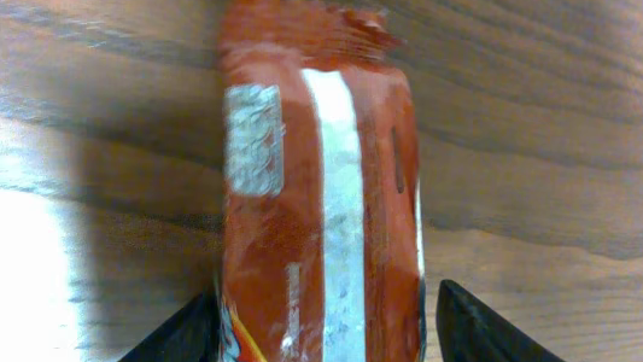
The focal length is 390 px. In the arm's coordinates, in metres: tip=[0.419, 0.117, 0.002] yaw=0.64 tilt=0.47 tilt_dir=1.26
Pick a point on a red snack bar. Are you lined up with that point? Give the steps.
Red snack bar: at (322, 336)
Spot straight below the gripper: (314, 321)
Error right in the picture ~ -0.005 m (as if seen from straight overhead; perspective puts the point's pixel right of the landing spot)
Error up in the picture ~ 0.006 m (as if seen from straight overhead; perspective puts the point's pixel below the landing spot)
Picture right, in the arm's axes = (cos(yaw), sin(yaw)) = (cos(0.64), sin(0.64)) = (0.802, 0.597)
Picture up, in the arm's axes = (-sin(yaw), cos(yaw)) = (-0.597, 0.802)
Move = error right * picture right + error up * picture up = -0.005 * (0.802, 0.597) + 0.006 * (-0.597, 0.802) = (-0.008, 0.002) m
Goal = tip + move = (0.419, 0.117) + (-0.008, 0.002) = (0.411, 0.119) m
Distance to move = sqrt((-0.008)**2 + 0.002**2) = 0.008 m
Lined up (within 0.02 m)? 0.008 < 0.02, so yes
